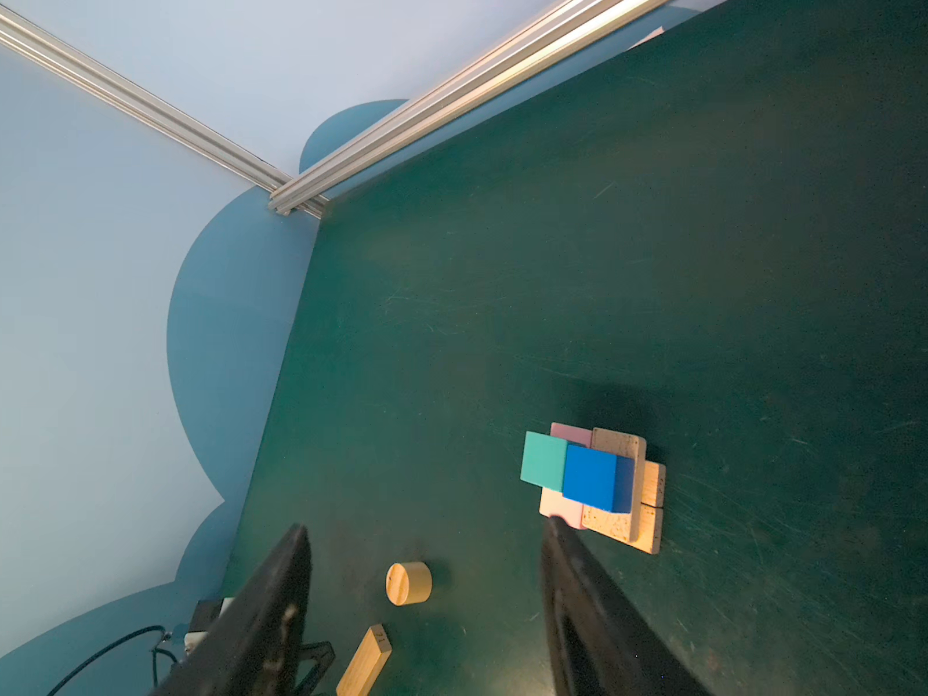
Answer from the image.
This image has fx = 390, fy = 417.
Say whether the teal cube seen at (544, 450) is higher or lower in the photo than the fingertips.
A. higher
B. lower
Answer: A
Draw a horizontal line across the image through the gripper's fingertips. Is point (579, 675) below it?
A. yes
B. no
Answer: A
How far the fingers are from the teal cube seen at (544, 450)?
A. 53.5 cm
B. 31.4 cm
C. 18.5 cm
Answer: C
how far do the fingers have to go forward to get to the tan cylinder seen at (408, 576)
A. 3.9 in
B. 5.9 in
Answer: B
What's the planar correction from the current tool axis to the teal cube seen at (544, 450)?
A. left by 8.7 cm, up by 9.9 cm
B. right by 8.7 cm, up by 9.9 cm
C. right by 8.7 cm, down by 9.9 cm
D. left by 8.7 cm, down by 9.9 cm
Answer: C
